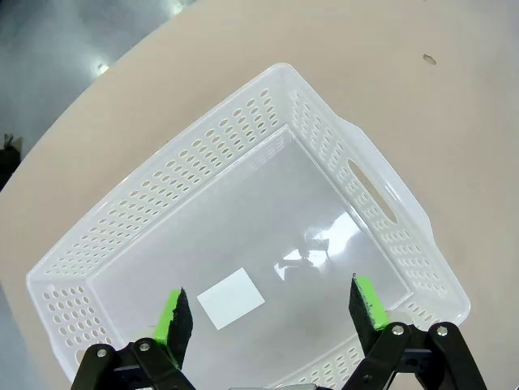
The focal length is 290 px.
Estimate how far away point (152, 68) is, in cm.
28.8
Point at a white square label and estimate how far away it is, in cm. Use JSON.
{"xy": [231, 296], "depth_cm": 24.2}
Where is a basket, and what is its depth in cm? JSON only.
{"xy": [369, 155], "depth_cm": 16.9}
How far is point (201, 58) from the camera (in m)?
0.280
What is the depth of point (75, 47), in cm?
143.1
